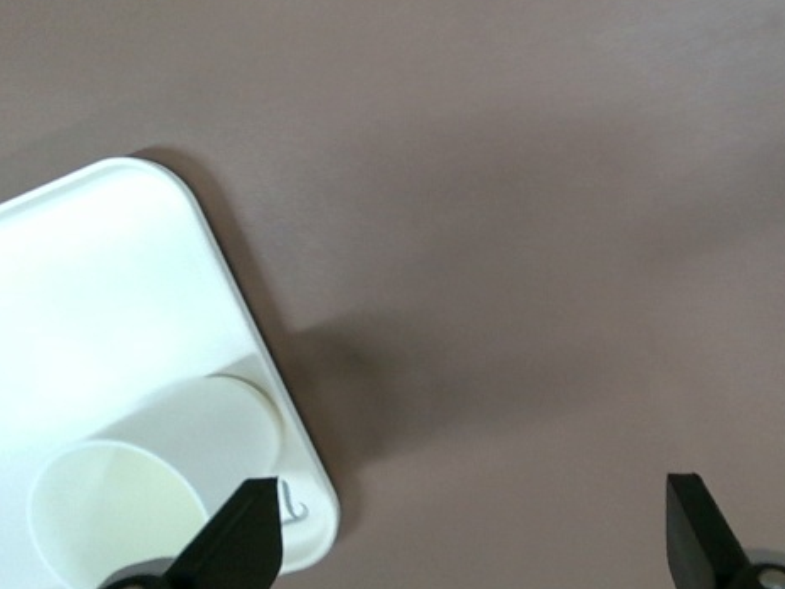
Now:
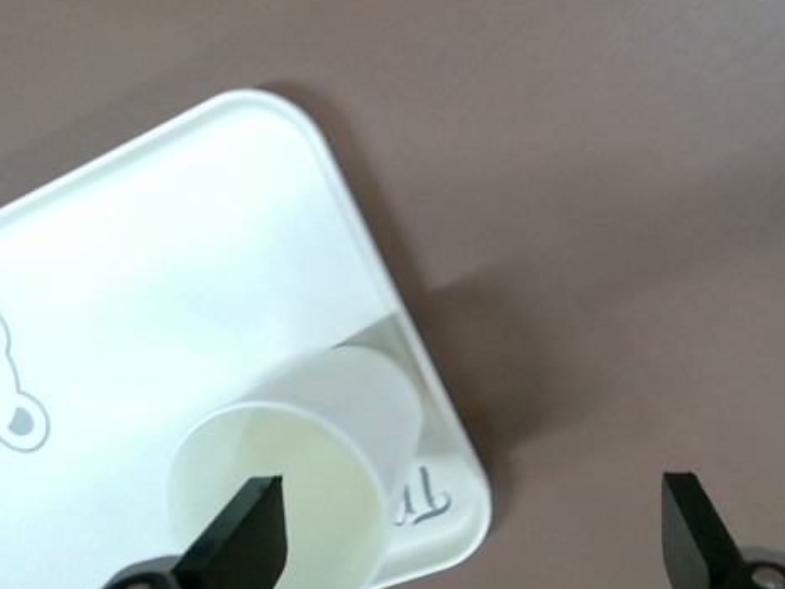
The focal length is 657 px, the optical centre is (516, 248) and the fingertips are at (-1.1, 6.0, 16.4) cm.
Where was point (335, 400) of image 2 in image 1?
[180, 436]
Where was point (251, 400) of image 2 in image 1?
[102, 438]
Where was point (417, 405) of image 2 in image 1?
[273, 430]
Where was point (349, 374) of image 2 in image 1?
[205, 408]
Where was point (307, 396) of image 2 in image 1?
[154, 436]
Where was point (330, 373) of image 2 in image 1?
[188, 407]
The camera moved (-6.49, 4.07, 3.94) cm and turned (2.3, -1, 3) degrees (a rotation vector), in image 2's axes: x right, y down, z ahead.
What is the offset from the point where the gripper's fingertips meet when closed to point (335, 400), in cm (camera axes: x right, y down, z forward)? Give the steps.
Same point in image 1: (180, 436)
Lens distortion: small
Corrected for the turn = (180, 436) rotated by (-2.3, 1, -3) degrees = (201, 480)
Parallax in x = 201 - 335 = -134 px
Pixels from centre = 201 - 516 = -315 px
Depth = (focal length · move right - pixels from centre · move ahead) / parallax = (657 · (-6.49) - (-315) · 3.94) / (-134) = (-4263.93 - (-1241.1)) / (-134) = -3022.83 / (-134) = 22.6 cm
Right of the camera = (x - centre x) · depth / focal length = (335 - 516) · 22.6 / 657 = -6.2 cm
Down from the camera = (y - centre y) · depth / focal length = (400 - 248) · 22.6 / 657 = 5.2 cm
From the fingertips = (right, down, depth) - fingertips = (-6.2, 5.2, 22.6) - (-1.1, 6.0, 16.4) = (-5.1, -0.8, 6.2) cm
Between the fingers? no
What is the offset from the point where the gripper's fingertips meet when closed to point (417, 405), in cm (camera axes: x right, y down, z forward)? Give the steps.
Same point in image 1: (273, 430)
Lens distortion: small
Corrected for the turn = (273, 430) rotated by (-2.3, 1, -3) degrees = (294, 470)
Parallax in x = 294 - 417 = -123 px
Pixels from centre = 294 - 516 = -222 px
Depth = (focal length · move right - pixels from centre · move ahead) / parallax = (657 · (-6.49) - (-222) · 3.94) / (-123) = (-4263.93 - (-874.68)) / (-123) = -3389.25 / (-123) = 27.6 cm
Right of the camera = (x - centre x) · depth / focal length = (417 - 516) · 27.6 / 657 = -4.2 cm
Down from the camera = (y - centre y) · depth / focal length = (405 - 248) · 27.6 / 657 = 6.6 cm
From the fingertips = (right, down, depth) - fingertips = (-4.2, 6.6, 27.6) - (-1.1, 6.0, 16.4) = (-3.1, 0.6, 11.2) cm
Between the fingers? no
